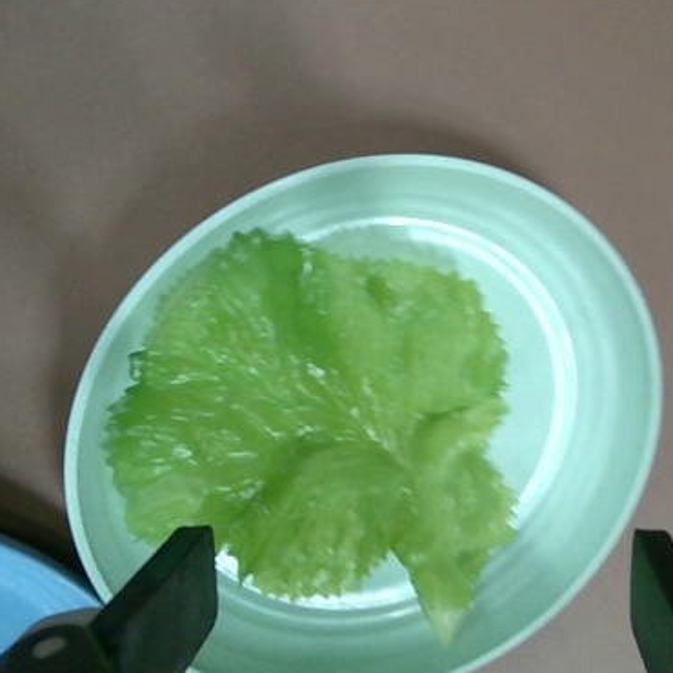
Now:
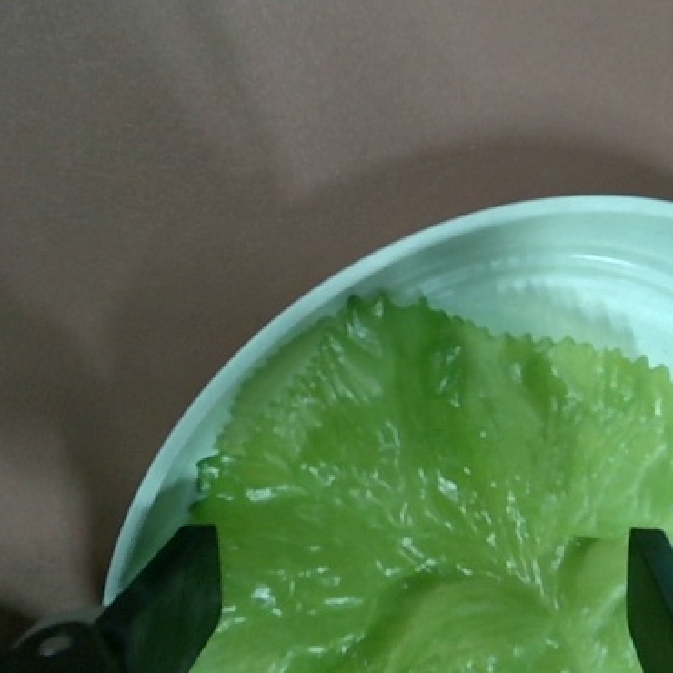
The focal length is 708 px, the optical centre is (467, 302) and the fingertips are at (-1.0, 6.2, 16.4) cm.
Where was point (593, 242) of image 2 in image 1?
[418, 191]
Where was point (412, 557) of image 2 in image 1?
[293, 424]
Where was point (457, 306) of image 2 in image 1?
[316, 239]
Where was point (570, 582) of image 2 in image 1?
[419, 447]
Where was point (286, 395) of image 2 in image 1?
[188, 300]
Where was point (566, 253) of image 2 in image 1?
[397, 198]
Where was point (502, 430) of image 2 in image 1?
[356, 330]
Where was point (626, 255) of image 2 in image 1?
[444, 201]
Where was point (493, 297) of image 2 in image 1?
[344, 232]
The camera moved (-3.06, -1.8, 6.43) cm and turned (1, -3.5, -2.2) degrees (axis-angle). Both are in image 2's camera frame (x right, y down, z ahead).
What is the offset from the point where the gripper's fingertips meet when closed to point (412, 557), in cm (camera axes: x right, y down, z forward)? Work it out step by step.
Same point in image 1: (293, 424)
Lens distortion: small
Corrected for the turn = (293, 424) rotated by (-1, 3.5, 2.2) degrees = (333, 429)
Shift in y = 429 − 557 = -128 px
Pixels from centre = 429 − 302 = 127 px
Depth = (focal length × move down − pixels from centre × move ahead) / shift = (708 × (-1.8) − 127 × 6.43) / (-128) = (-1274.4 − 816.61) / (-128) = -2091.01 / (-128) = 16.3 cm
Right of the camera = (x − centre x) × depth / focal length = (412 − 467) × 16.3 / 708 = -1.3 cm
Down from the camera = (y − centre y) × depth / focal length = (557 − 302) × 16.3 / 708 = 5.9 cm
From the fingertips = (right, down, depth) − fingertips = (-1.3, 5.9, 16.3) − (-1.0, 6.2, 16.4) = (-0.3, -0.3, -0.1) cm
Between the fingers? yes
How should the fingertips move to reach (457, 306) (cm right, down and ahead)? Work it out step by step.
Same point in image 1: (316, 239)
Lens distortion: small
Corrected for the turn = (316, 239) rotated by (-1, 3.5, 2.2) degrees = (363, 247)
Shift in x = 363 − 457 = -94 px
Pixels from centre = 363 − 467 = -104 px
Depth = (focal length × move right − pixels from centre × move ahead) / shift = (708 × (-3.06) − (-104) × 6.43) / (-94) = (-2166.48 − (-668.72)) / (-94) = -1497.76 / (-94) = 15.9 cm
Right of the camera = (x − centre x) × depth / focal length = (457 − 467) × 15.9 / 708 = -0.2 cm
Down from the camera = (y − centre y) × depth / focal length = (306 − 302) × 15.9 / 708 = 0.1 cm
From the fingertips = (right, down, depth) − fingertips = (-0.2, 0.1, 15.9) − (-1.0, 6.2, 16.4) = (0.8, -6.1, -0.5) cm
Between the fingers? no
